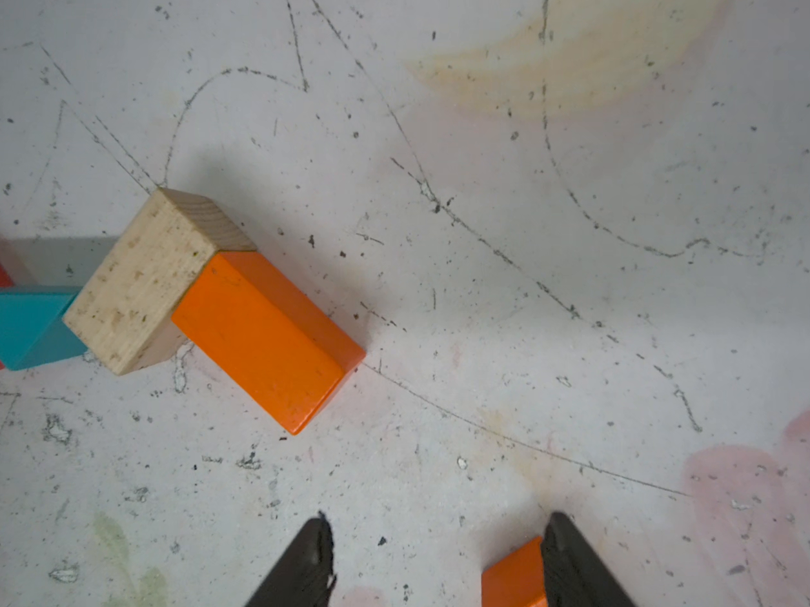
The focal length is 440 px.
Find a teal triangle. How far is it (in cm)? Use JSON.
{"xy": [12, 325], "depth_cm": 15.8}
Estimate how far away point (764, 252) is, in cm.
15.9
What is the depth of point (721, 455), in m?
0.166
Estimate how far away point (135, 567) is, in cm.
19.6
